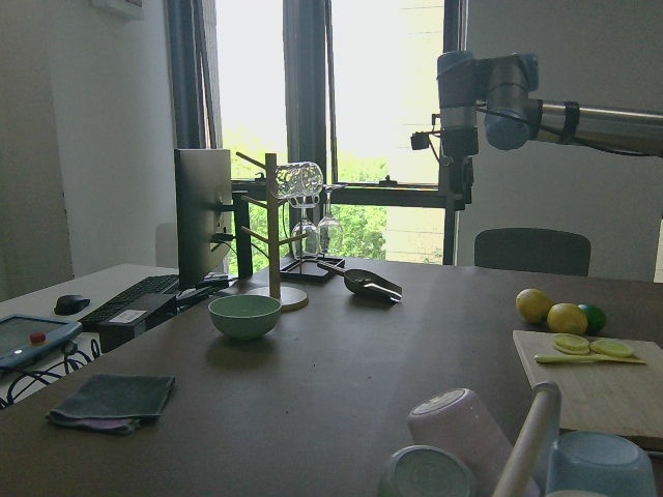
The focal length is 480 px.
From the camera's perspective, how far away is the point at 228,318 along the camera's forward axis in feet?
2.938

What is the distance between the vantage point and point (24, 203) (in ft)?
8.039

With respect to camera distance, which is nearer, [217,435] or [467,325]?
[217,435]

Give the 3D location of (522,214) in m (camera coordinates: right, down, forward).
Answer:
(0.948, -0.181, 2.398)

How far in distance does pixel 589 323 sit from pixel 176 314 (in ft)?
3.058

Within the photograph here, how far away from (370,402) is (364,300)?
0.499 meters

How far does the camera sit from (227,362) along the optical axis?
0.862 m

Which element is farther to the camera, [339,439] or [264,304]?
[264,304]

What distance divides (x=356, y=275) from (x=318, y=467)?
65.0 centimetres

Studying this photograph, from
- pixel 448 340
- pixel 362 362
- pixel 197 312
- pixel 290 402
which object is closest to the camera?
pixel 290 402

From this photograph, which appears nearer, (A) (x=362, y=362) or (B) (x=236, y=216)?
(A) (x=362, y=362)

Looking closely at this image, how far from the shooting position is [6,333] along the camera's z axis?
1.233 metres

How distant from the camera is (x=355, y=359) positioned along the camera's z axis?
0.871 metres

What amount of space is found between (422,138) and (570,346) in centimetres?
48.2

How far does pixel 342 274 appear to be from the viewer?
1337 mm

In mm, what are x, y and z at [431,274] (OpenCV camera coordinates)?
(305, 72, 1476)

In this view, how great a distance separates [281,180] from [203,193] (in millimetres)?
295

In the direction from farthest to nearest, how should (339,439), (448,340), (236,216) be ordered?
(236,216)
(448,340)
(339,439)

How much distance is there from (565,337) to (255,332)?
1.880 feet

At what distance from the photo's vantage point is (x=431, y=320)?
1.070 metres

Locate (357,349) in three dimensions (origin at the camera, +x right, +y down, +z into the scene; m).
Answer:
(0.049, 0.187, 0.915)

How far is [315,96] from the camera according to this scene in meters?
2.996

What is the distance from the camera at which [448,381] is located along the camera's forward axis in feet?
2.603
